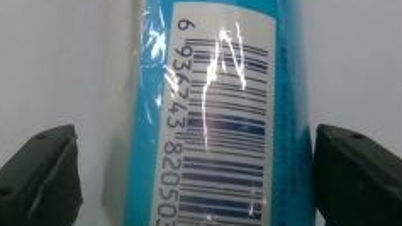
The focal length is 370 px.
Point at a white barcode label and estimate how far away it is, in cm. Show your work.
Location: (215, 143)
Edge pixels: (159, 137), (269, 144)
Apparent size = sqrt((269 - 159)^2 + (144 - 137)^2) = 110 px
Physical size ≈ 2.4 cm
Depth = focal length * physical size / apparent size = 370 * 2.4 / 110 = 8.1 cm
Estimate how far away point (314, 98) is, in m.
0.149
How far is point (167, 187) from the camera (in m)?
0.076
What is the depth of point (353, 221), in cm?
8.0
